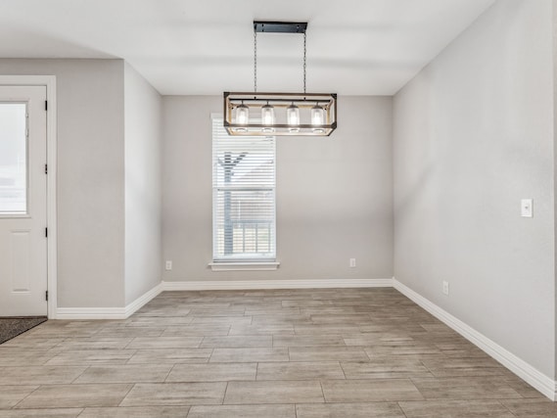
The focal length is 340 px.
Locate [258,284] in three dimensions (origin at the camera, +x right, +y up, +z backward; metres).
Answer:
(-0.28, -1.07, -4.85)

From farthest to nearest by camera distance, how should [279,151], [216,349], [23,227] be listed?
[279,151] → [23,227] → [216,349]

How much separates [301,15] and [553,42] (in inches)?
69.7

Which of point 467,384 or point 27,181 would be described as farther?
point 27,181

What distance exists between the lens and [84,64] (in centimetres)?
361

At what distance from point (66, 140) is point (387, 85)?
3.87 metres

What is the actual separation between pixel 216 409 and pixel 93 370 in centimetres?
111

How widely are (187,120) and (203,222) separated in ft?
4.78

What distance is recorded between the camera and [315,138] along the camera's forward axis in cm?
490

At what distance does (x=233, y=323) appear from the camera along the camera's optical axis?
11.4ft

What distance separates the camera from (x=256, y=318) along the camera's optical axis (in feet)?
11.9

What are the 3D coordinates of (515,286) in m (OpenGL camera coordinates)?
(1.68, -0.55, -2.40)

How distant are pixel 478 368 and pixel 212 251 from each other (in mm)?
3412

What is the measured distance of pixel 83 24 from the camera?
117 inches

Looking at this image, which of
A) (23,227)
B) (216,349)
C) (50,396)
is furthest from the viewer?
(23,227)

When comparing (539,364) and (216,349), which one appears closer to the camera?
(539,364)

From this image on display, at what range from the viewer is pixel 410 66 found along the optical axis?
3821 mm

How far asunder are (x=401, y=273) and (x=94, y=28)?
4.42 metres

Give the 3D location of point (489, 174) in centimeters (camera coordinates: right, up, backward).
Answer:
(168, 27, -269)

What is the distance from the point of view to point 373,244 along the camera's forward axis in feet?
16.2

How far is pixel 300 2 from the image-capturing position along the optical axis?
2659mm

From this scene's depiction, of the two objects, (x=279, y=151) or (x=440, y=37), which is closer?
(x=440, y=37)

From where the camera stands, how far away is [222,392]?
87.0 inches
